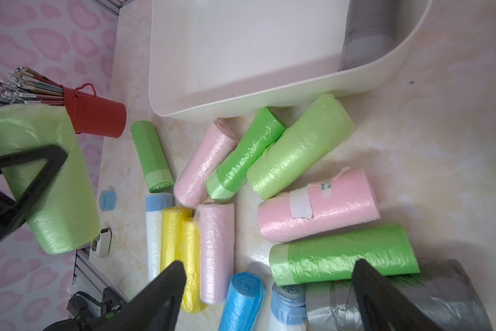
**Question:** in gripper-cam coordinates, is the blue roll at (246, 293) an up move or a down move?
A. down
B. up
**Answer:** A.

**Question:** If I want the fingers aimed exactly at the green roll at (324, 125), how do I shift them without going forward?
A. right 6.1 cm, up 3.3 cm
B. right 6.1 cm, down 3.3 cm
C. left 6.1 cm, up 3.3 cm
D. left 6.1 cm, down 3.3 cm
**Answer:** A.

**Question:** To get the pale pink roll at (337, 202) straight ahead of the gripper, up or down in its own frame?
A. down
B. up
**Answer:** A.

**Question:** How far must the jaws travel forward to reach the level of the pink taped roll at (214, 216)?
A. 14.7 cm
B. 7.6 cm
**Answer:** A.

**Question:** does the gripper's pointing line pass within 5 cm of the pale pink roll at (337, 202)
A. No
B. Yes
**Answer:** A.

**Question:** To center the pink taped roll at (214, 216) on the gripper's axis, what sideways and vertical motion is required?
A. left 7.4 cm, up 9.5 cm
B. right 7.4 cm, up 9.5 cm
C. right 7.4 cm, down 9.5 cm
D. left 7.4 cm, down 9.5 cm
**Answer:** D.

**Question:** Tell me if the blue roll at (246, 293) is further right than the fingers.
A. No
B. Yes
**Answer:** A.

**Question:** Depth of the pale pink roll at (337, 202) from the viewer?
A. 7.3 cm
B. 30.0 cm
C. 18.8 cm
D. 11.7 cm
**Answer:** C.

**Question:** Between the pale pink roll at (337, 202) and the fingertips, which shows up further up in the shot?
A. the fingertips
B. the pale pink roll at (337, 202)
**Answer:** B.

